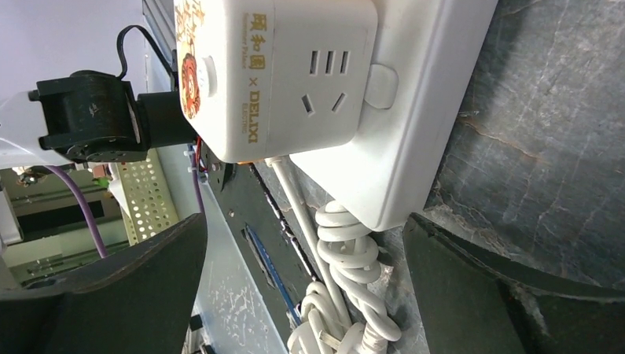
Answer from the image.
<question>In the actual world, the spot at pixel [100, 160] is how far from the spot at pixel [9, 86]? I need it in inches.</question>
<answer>roughly 15.3in</answer>
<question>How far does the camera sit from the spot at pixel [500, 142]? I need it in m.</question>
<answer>roughly 0.124m</answer>
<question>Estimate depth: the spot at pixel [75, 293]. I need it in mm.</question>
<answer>roughly 64mm</answer>
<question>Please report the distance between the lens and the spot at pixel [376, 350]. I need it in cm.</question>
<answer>roughly 18.6cm</answer>
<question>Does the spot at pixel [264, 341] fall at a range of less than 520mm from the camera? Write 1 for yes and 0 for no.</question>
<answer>1</answer>
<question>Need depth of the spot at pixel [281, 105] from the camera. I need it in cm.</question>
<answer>roughly 10.6cm</answer>
